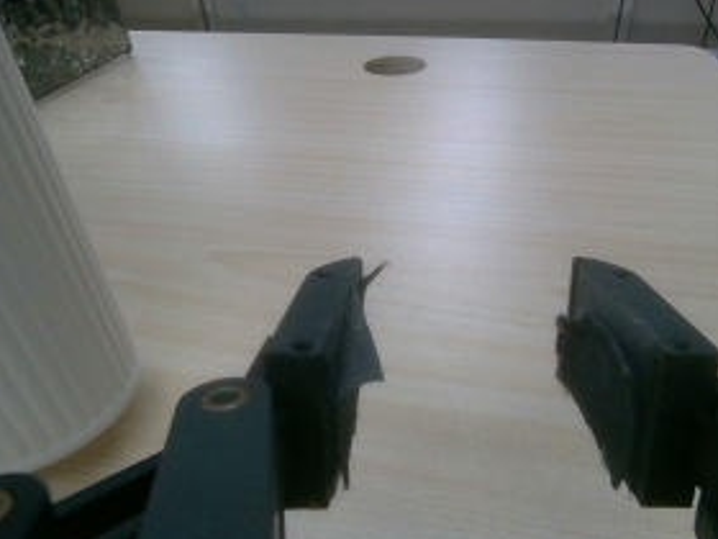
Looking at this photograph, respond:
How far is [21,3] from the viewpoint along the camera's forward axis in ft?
1.272

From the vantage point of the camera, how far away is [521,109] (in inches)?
14.45

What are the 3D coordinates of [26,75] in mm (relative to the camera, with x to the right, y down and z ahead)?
(-223, -131, 399)

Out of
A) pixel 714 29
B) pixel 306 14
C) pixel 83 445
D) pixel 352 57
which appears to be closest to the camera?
pixel 83 445

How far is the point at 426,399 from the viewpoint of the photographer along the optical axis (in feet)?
0.596

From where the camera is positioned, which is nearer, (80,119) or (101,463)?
(101,463)

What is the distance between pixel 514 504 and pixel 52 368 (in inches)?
5.13

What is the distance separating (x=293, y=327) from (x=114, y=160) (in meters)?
0.295

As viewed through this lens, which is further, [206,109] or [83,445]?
[206,109]

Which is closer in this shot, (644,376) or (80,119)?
(644,376)

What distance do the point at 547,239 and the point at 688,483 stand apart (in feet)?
0.612

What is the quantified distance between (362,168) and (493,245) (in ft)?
0.324

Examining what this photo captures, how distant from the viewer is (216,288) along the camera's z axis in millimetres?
235

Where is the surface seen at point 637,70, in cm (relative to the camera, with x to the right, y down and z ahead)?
(22.0, -15.7, 41.7)

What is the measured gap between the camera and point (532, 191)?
0.925ft

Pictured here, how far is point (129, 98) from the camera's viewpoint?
16.28 inches

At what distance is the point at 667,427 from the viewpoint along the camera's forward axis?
69 mm

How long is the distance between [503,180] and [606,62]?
225mm

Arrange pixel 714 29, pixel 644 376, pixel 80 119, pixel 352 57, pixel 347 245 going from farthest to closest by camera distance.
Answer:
pixel 714 29
pixel 352 57
pixel 80 119
pixel 347 245
pixel 644 376

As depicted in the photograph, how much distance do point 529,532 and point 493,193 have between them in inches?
6.96

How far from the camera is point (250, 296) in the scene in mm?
230

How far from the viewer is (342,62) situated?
0.459m

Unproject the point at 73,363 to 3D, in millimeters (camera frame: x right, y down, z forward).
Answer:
(-78, 26, 162)
